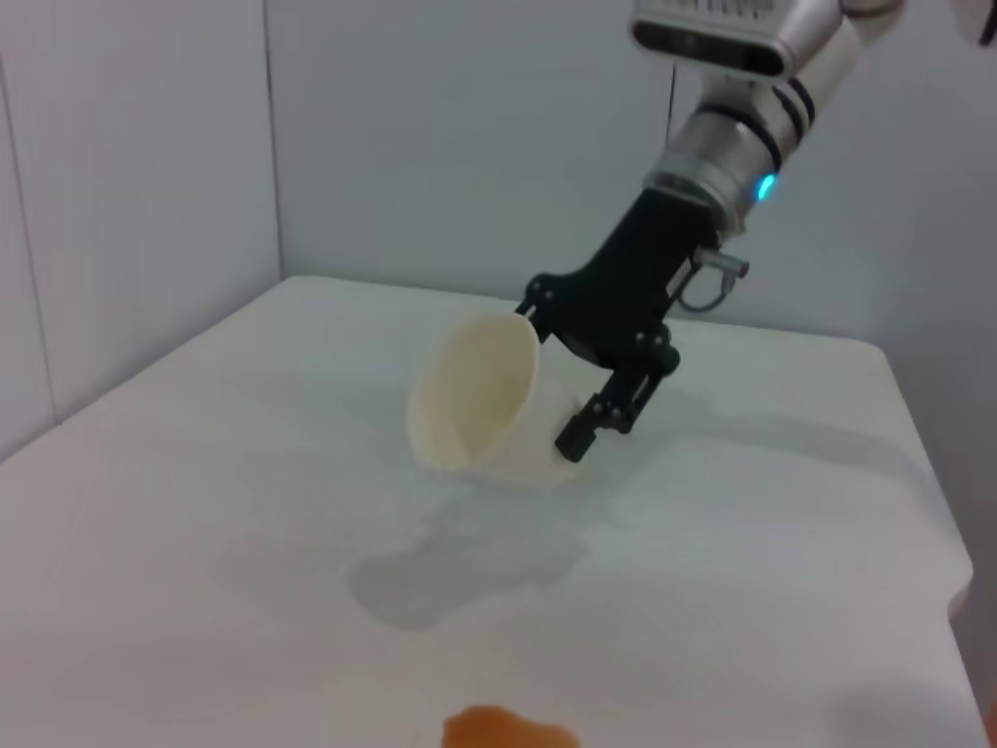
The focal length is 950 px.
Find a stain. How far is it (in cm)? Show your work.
Location: (479, 725)
Edges: (444, 726), (560, 726)
Size in pixels = 560 - 444 = 116 px
Real size ~ 5.0 cm
Distance = focal length * real size / size in pixels = 950 * 5.0 / 116 = 40.9 cm
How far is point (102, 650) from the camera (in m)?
0.45
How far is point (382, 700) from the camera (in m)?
0.43
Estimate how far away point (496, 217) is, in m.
0.92
